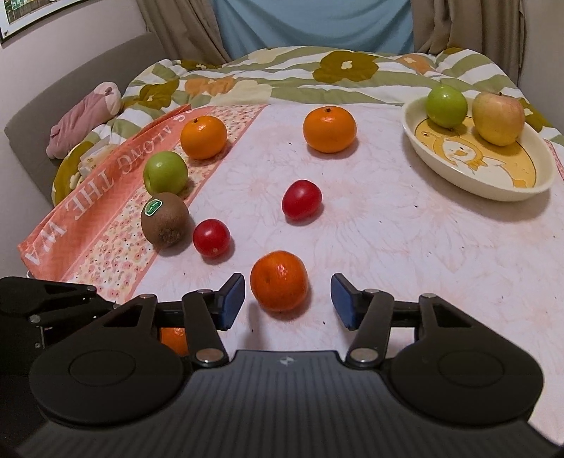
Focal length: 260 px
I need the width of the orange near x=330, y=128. 5.7 cm.
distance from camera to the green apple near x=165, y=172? 25.3 cm.
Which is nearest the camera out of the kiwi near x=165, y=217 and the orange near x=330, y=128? The kiwi.
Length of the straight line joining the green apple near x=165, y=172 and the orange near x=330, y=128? 17.7 cm.
